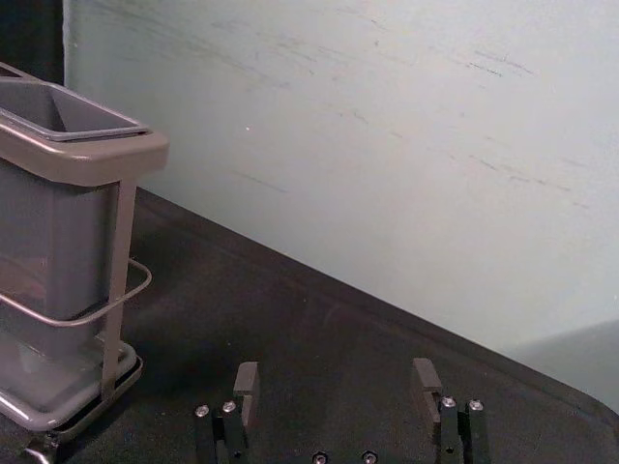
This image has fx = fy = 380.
point column 180, row 83 range from camera (cm): 71
point column 351, row 380 range from camera (cm): 30
point column 393, row 326 range from camera (cm): 38
point column 201, row 120 range from camera (cm): 73
point column 545, row 253 range from camera (cm): 62
point column 43, row 191 range from camera (cm): 15
